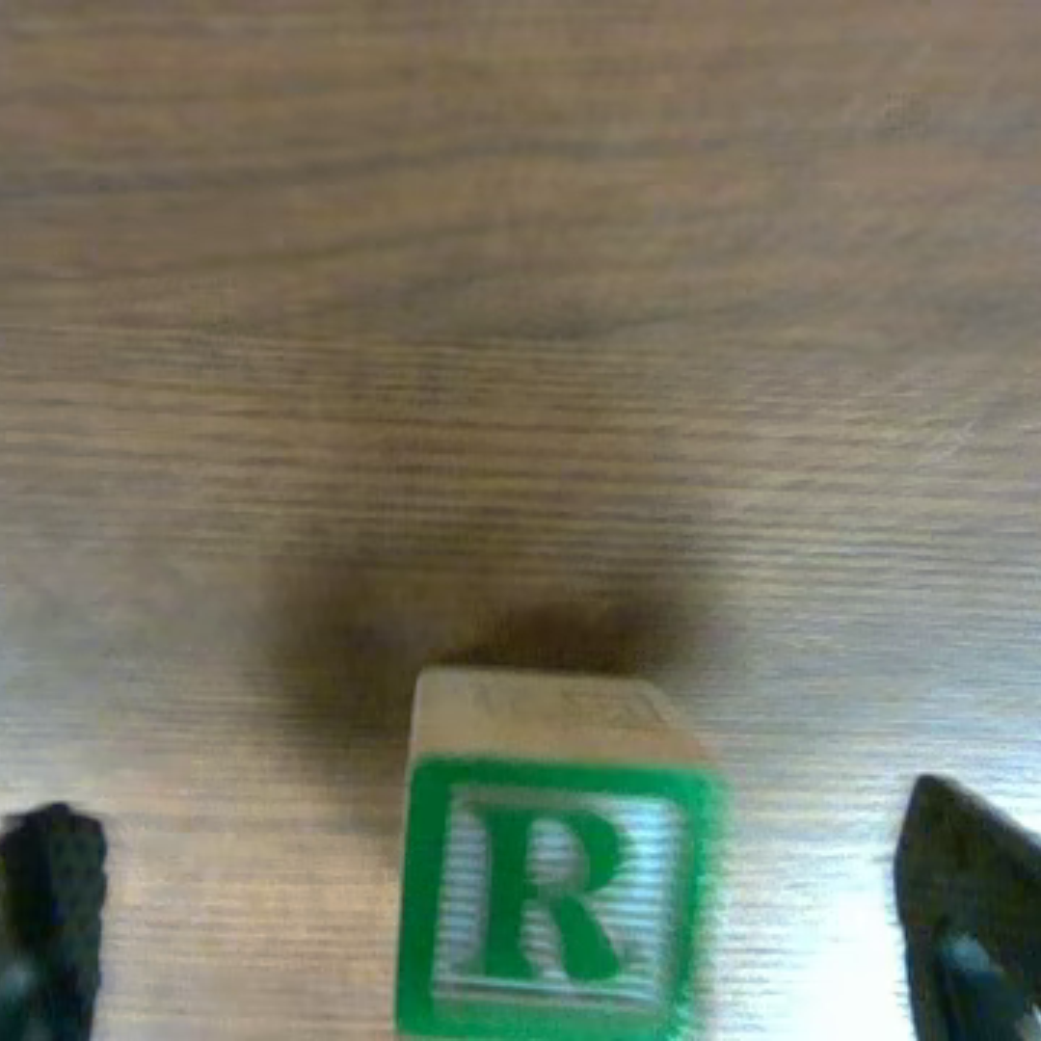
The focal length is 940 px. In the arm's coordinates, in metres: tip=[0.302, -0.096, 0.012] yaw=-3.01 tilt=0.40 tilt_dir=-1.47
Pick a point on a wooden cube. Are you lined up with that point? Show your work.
Wooden cube: at (562, 811)
Where the gripper would land: (459, 855)
Offset right in the picture ≈ 0.009 m
Offset up in the picture ≈ 0.007 m
Picture right, in the arm's axes = (cos(yaw), sin(yaw)) = (cos(-3.01), sin(-3.01)) = (-0.991, -0.131)
Picture up, in the arm's axes = (-sin(yaw), cos(yaw)) = (0.131, -0.991)
Move = offset right × picture right + offset up × picture up = 0.009 × (-0.991, -0.131) + 0.007 × (0.131, -0.991) = (-0.008, -0.008) m
Goal = tip + move = (0.302, -0.096) + (-0.008, -0.008) = (0.294, -0.104) m
Length of the move = √((-0.008)² + (-0.008)²) = 0.011 m
Lined up (within 0.02 m)? 0.011 < 0.02, so yes
